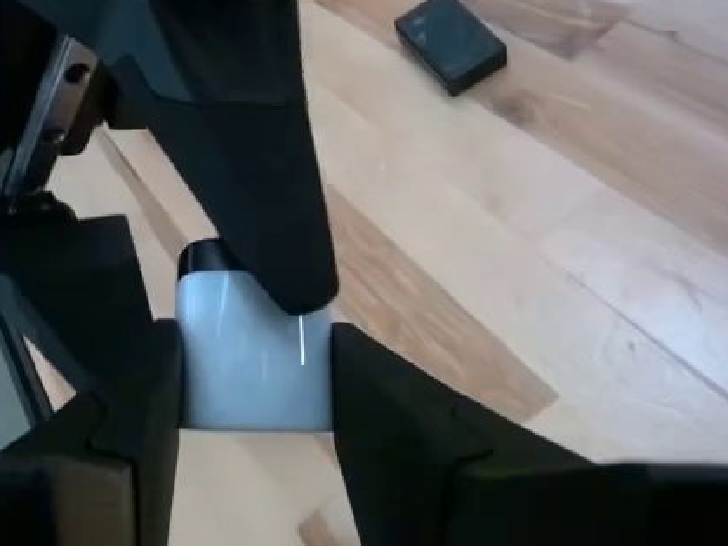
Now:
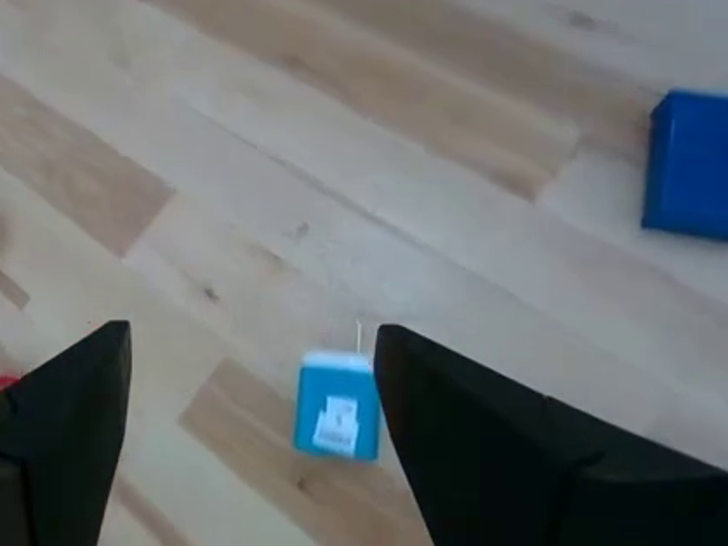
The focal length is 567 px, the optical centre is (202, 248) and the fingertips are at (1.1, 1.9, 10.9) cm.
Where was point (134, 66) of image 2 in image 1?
[510, 215]
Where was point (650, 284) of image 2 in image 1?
out of view
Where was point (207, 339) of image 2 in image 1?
out of view
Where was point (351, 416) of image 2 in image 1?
out of view
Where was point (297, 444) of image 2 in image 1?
out of view
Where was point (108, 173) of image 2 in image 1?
[465, 347]
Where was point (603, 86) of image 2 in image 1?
out of view
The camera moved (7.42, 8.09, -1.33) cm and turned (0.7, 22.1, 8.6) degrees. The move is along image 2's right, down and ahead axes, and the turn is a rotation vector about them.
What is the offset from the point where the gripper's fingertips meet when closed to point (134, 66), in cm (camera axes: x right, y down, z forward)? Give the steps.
Same point in image 1: (510, 215)
Lens distortion: small
With the camera's turn undone = (510, 215) rotated by (-0.7, -22.1, -8.6) degrees = (260, 200)
Shift in y = 200 - 66 = 134 px
Pixels from centre = 200 - 248 = -48 px
Depth = (focal length × move down - pixels from centre × move ahead) / shift = (567 × 8.09 - (-48) × (-1.33)) / 134 = (4587.03 - 63.84) / 134 = 4523.19 / 134 = 33.8 cm
Right of the camera = (x - centre x) × depth / focal length = (134 - 202) × 33.8 / 567 = -4.1 cm
Down from the camera = (y - centre y) × depth / focal length = (66 - 248) × 33.8 / 567 = -10.8 cm
From the fingertips = (right, down, depth) - fingertips = (-4.1, -10.8, 33.8) - (1.1, 1.9, 10.9) = (-5.2, -12.7, 22.9) cm
Is that point where the fingertips would close? no
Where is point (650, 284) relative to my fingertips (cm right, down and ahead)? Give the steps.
Same point in image 1: out of view, so can't triangulate
Estimated depth ≈ 23.7 cm
Right of the camera ≈ 19.0 cm
Down from the camera ≈ 1.5 cm
From the fingertips = (right, down, depth) - fingertips = (19.0, 1.5, 23.7) - (1.1, 1.9, 10.9) = (17.9, -0.4, 12.8) cm
Is that point where the fingertips would close? no
